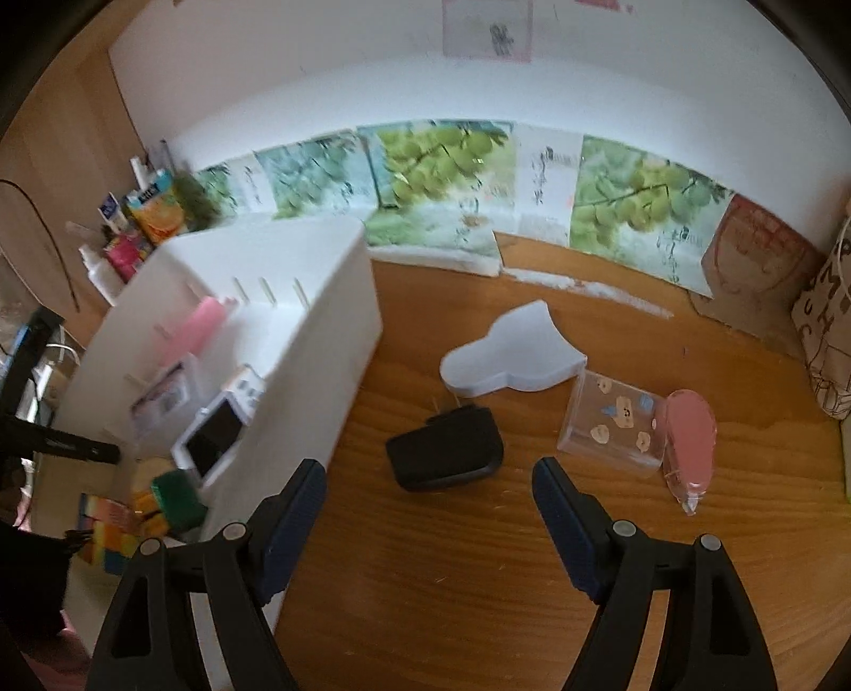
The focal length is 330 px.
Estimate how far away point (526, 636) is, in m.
0.125
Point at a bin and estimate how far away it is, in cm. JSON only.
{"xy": [298, 340], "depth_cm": 13.1}
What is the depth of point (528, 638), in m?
0.124
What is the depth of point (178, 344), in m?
0.233
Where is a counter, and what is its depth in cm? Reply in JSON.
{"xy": [479, 585], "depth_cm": 14.4}
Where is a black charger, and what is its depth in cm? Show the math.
Pixel: (444, 455)
Opposite edges: (392, 469), (499, 432)
Size in pixels = √((499 − 392)² + (469 − 432)²) = 113 px
Real size ≈ 5.9 cm
Distance from the camera = focal length × real size ÷ size in pixels = 330 × 5.9 ÷ 113 = 17.2 cm
